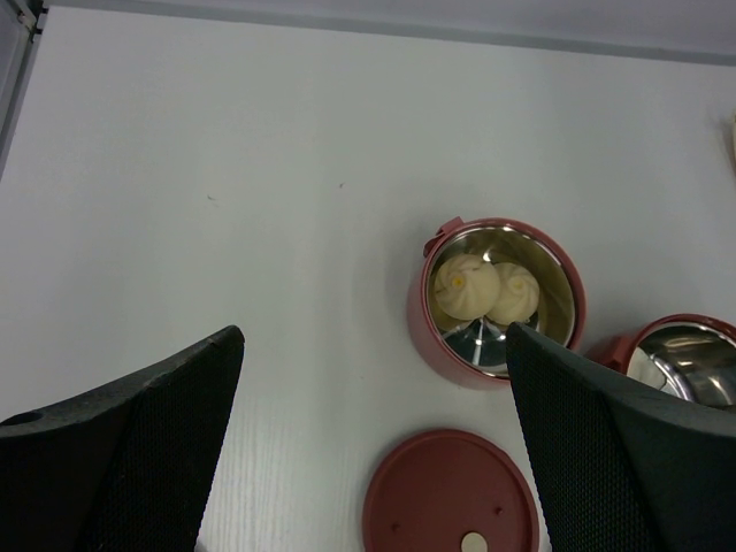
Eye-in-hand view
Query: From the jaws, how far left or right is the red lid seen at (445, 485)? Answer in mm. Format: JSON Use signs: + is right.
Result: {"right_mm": 62}
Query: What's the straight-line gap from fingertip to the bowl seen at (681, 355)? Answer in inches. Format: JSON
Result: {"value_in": 14.6}
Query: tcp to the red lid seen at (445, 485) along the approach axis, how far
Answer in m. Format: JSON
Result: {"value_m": 0.025}
